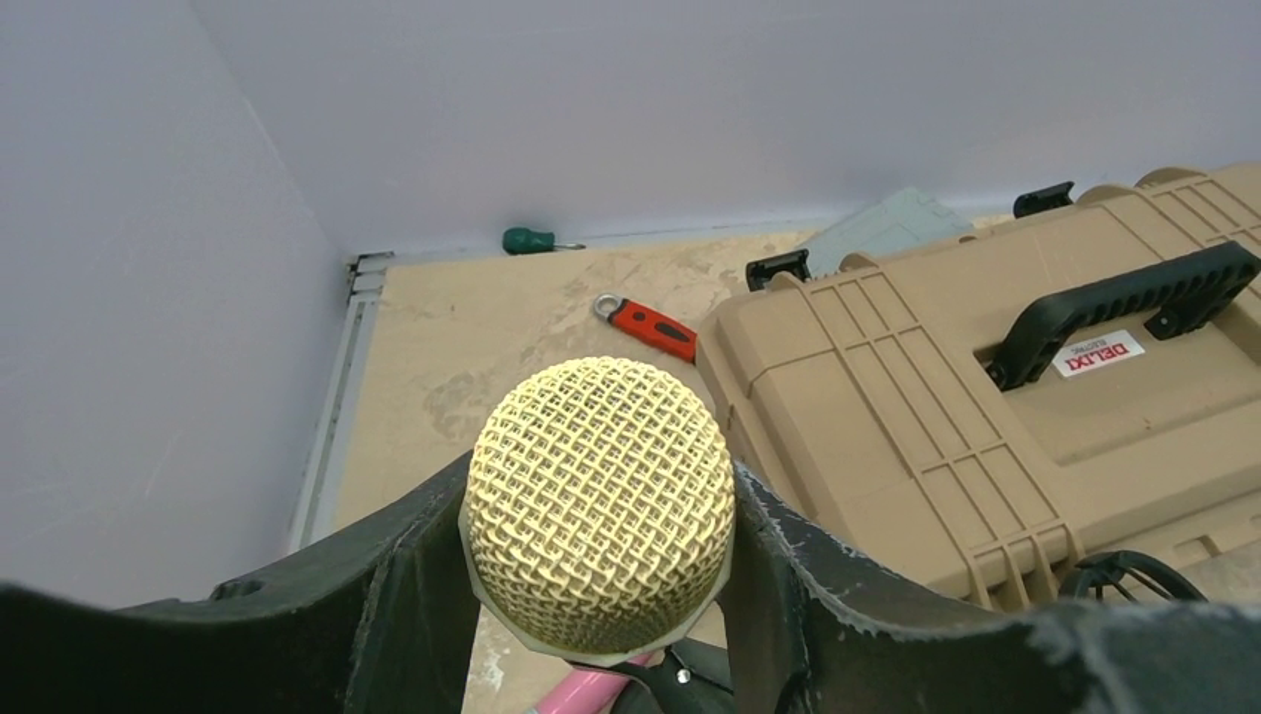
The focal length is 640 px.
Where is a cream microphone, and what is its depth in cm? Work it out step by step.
Location: (597, 512)
Edges: (597, 359), (597, 665)
Apparent size = 665 - 359 = 306 px
Physical size ≈ 5.5 cm
Distance = focal length · physical size / apparent size = 640 · 5.5 / 306 = 11.5 cm
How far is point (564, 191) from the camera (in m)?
0.719
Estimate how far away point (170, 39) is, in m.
0.506
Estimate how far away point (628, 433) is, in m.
0.113
